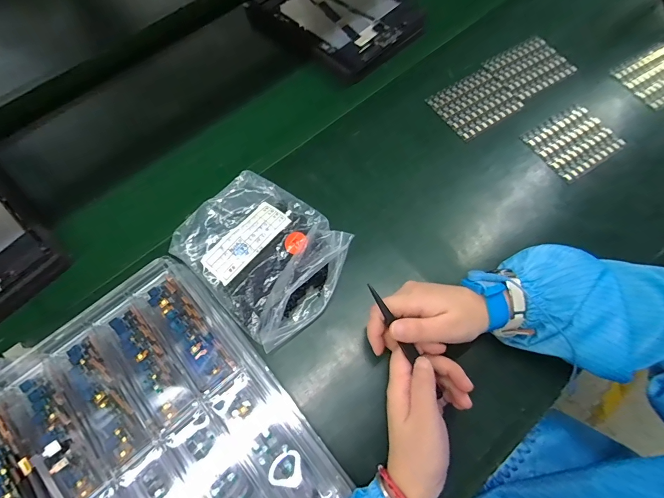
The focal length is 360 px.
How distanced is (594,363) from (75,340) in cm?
45.9

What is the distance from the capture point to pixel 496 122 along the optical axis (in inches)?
17.98

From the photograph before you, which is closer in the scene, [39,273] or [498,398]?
[498,398]

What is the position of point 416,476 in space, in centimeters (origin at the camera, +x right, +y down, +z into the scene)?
(6.2, 16.8, 26.6)

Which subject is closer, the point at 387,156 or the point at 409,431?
the point at 409,431

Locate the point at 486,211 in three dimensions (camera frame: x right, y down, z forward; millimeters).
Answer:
(178, -43, 415)

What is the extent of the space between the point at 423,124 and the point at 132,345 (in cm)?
40.9

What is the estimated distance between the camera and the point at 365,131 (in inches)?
17.77

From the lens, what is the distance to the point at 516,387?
341 mm

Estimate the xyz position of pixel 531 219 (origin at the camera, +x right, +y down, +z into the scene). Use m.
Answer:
(0.230, -0.034, 0.412)

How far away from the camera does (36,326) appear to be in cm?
38.0

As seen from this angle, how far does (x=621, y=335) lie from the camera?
0.296 meters

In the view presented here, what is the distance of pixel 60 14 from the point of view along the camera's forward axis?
3.107ft

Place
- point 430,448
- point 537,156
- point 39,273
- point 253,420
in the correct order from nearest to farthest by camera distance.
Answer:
point 430,448 → point 253,420 → point 39,273 → point 537,156

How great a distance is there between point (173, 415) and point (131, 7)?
4.675ft

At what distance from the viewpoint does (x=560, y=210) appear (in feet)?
1.349

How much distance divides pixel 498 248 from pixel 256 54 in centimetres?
48.6

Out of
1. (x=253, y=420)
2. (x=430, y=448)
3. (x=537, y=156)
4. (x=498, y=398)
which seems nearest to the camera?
(x=430, y=448)

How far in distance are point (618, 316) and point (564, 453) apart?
0.214 metres

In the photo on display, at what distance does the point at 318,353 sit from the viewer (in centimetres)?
35.7

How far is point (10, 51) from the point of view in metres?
0.748

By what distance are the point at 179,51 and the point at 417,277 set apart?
0.544 meters
